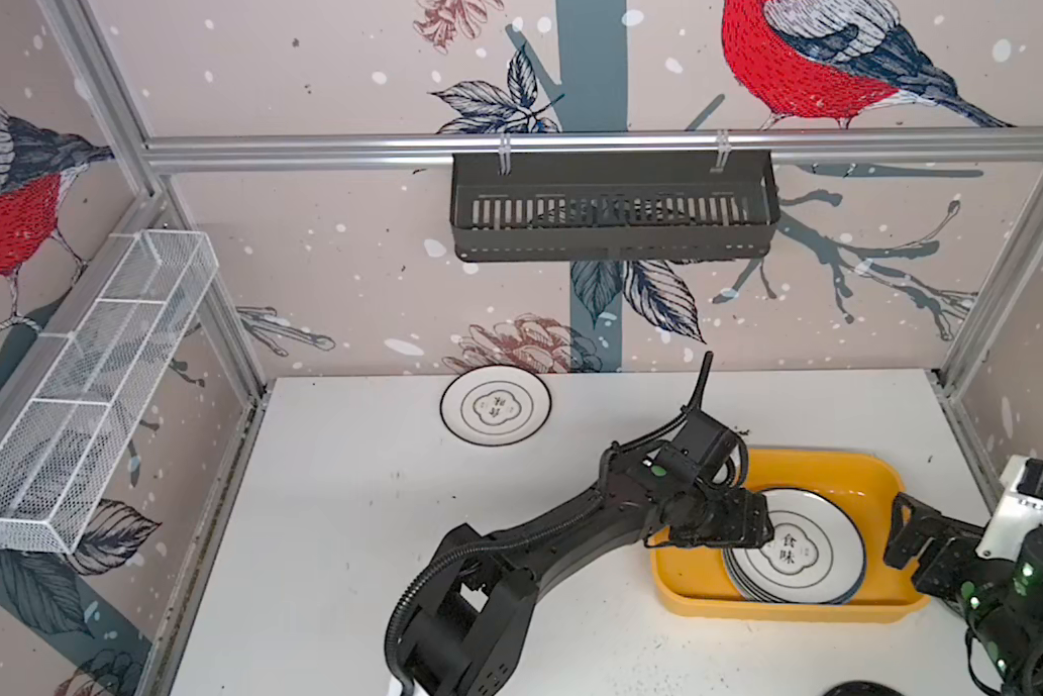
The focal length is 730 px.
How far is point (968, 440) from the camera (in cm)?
120.2
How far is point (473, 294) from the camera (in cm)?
114.2
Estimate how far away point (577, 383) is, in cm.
124.1
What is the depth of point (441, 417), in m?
1.161
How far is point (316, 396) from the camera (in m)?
1.222
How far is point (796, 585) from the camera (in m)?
0.941
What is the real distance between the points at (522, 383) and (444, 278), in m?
0.212
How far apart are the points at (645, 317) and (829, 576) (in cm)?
49.4
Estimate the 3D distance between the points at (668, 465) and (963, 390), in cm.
74.7
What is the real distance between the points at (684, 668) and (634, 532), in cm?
29.7
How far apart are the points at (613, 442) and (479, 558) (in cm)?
22.6
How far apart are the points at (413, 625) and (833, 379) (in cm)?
88.9
